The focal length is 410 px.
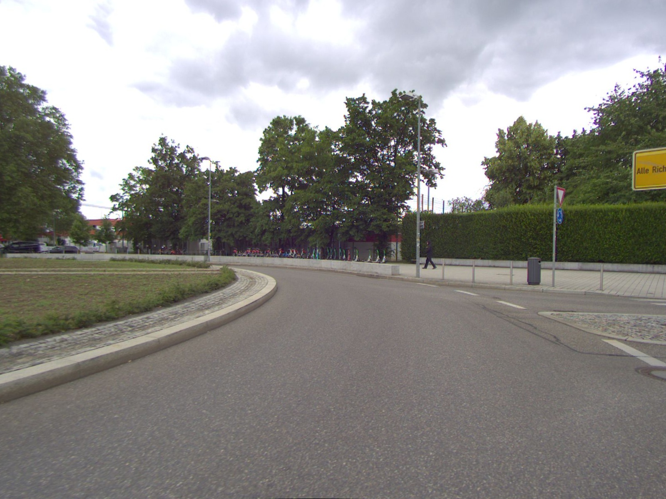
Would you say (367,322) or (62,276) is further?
(62,276)

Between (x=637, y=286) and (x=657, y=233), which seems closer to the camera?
(x=637, y=286)

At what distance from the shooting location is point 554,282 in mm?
16092

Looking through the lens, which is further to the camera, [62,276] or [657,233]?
[657,233]

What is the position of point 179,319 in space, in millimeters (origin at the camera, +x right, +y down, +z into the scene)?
(-2421, 1057, 6338)

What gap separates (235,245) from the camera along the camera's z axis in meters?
49.5

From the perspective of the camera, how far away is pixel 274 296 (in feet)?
34.0

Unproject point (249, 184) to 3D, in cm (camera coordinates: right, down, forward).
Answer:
(-996, -746, 4875)

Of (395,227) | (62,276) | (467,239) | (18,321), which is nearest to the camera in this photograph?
(18,321)

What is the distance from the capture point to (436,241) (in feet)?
105

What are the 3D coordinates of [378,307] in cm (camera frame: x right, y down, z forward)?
(103, 128, 933)

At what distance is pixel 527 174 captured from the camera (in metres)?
39.5

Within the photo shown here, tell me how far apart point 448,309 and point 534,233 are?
21.2 metres

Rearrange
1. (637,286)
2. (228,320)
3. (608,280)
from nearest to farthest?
(228,320), (637,286), (608,280)

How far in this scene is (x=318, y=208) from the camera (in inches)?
1629

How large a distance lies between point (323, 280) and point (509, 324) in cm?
841

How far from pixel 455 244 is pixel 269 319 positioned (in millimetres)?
25761

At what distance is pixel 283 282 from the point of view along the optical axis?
14.2m

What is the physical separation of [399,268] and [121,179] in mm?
53741

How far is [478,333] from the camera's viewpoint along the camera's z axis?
7003 millimetres

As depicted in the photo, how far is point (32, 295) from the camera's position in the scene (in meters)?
7.70

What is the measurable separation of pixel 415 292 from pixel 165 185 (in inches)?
2000

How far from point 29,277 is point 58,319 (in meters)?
6.17
